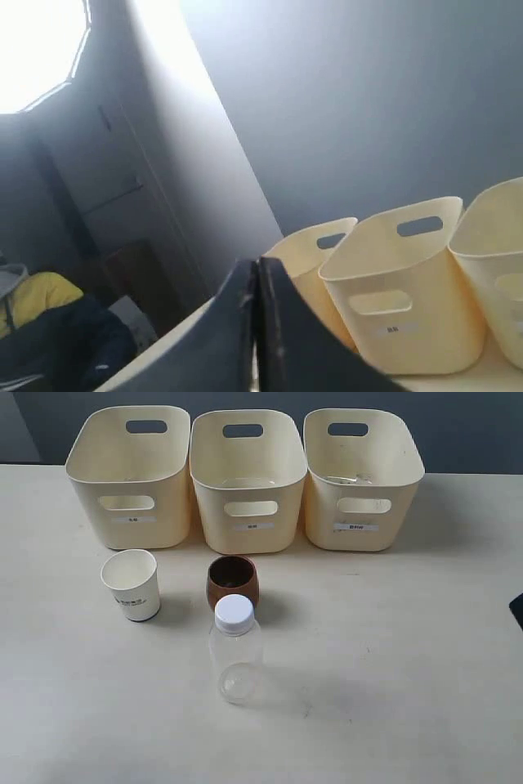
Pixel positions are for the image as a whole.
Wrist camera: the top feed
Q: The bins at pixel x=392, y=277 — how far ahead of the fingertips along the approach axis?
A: About 11.7 in along the axis.
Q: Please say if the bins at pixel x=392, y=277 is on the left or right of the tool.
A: That's right.
